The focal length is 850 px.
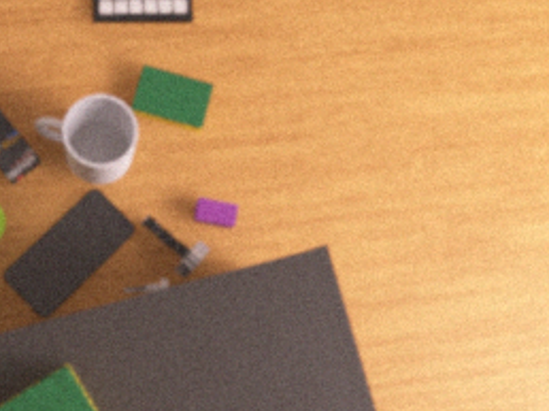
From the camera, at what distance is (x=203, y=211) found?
40.92 inches

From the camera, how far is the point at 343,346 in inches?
30.31

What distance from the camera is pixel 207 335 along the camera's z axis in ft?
2.44

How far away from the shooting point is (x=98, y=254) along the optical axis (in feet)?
3.36

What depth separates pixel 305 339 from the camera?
2.503 ft

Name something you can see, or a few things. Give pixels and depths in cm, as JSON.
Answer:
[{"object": "sponge", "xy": [171, 99], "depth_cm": 105.4}]

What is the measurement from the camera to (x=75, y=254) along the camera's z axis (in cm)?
101.8

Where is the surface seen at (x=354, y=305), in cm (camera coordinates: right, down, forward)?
(9.9, 12.6, 109.5)

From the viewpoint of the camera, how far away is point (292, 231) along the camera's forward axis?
1.09 m

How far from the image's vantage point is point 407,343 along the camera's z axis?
1103mm
